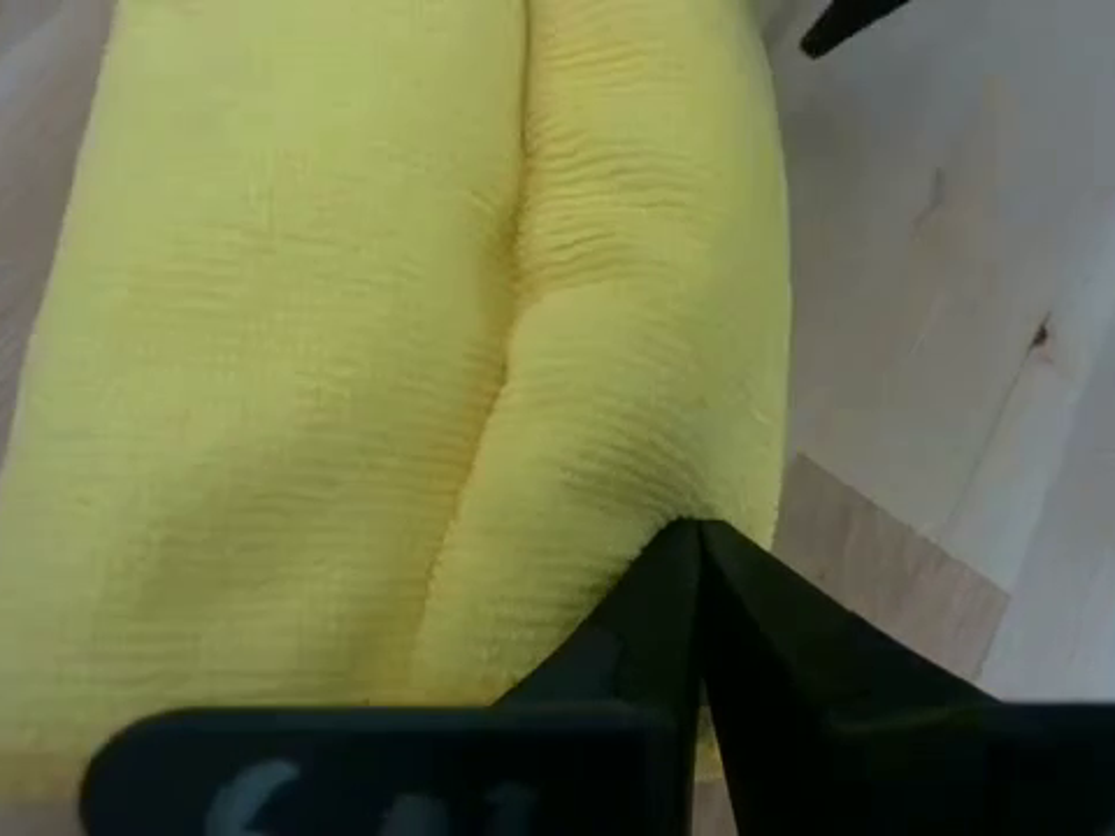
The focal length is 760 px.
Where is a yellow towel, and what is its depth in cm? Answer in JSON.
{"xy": [407, 358], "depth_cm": 9.8}
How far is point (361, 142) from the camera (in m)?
0.10
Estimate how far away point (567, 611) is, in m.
0.09
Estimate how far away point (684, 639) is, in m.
0.07
